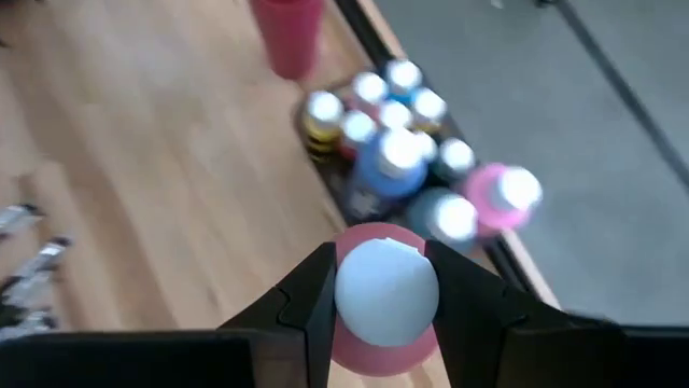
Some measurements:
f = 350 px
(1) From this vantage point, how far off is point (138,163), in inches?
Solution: roughly 14.7 inches
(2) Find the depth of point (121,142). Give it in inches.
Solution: roughly 14.9 inches
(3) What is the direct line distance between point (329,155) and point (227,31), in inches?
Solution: roughly 8.6 inches
